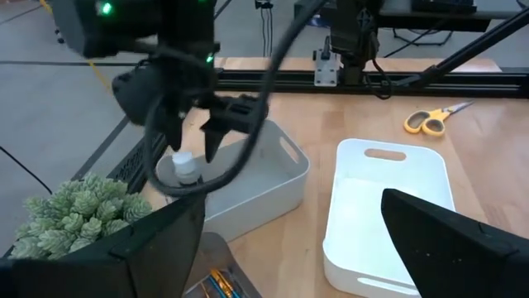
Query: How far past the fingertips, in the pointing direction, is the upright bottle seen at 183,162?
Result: 23.6cm.
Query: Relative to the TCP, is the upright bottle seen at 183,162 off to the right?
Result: No.
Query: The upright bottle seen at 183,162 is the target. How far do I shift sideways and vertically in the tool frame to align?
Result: 12.2cm to the left, 8.1cm down.
